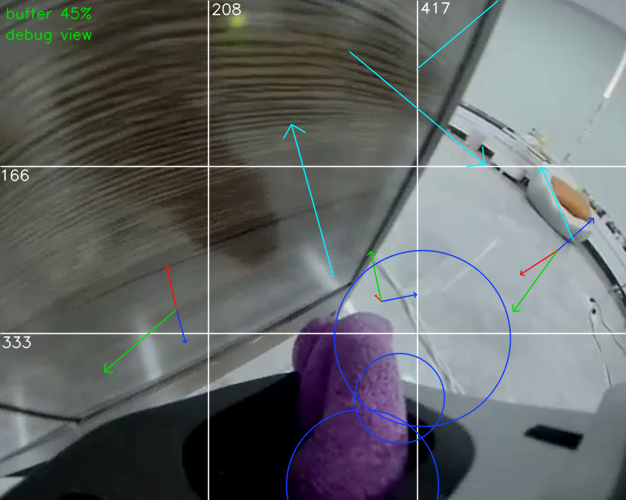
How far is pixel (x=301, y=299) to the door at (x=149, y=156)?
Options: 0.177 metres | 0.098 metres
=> 0.177 metres
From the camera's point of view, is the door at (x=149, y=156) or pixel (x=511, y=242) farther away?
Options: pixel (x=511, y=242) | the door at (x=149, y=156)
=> pixel (x=511, y=242)
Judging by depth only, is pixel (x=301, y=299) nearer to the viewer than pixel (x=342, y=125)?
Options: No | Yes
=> No
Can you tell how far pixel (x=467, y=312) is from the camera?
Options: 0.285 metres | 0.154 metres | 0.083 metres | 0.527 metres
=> 0.527 metres
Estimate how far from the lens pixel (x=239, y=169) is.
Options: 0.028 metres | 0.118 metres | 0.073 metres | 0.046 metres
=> 0.073 metres
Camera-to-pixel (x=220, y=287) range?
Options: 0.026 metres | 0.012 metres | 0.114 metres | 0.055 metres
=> 0.114 metres
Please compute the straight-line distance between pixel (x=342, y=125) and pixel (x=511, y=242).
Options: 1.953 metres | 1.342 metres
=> 1.342 metres
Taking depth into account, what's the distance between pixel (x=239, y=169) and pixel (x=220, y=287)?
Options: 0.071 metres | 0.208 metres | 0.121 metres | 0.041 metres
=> 0.071 metres
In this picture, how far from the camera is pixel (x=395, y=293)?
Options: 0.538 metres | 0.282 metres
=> 0.538 metres
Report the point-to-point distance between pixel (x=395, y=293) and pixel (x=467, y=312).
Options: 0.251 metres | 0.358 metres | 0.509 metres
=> 0.251 metres
